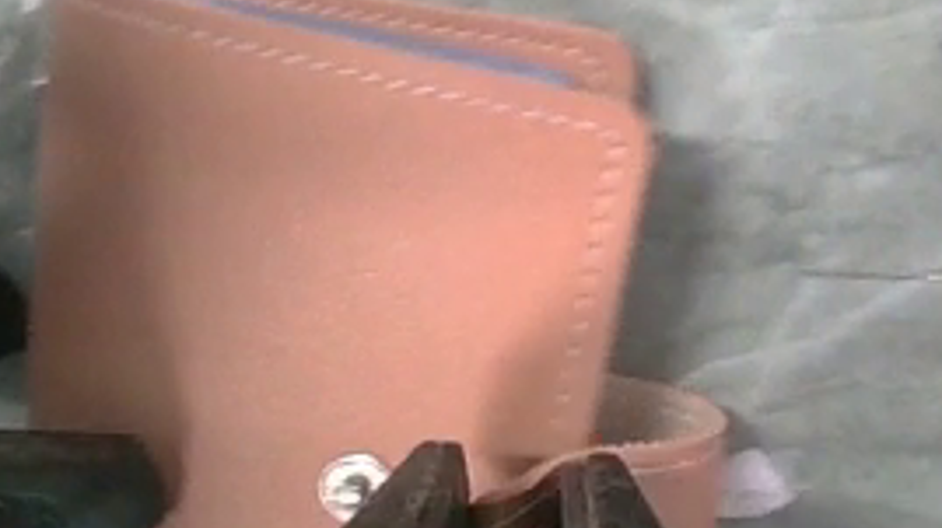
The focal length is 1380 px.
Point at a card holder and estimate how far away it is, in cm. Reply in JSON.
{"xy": [341, 215], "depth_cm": 15.1}
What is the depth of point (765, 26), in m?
0.155
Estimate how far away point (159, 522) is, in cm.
17.3
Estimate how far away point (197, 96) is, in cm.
15.6
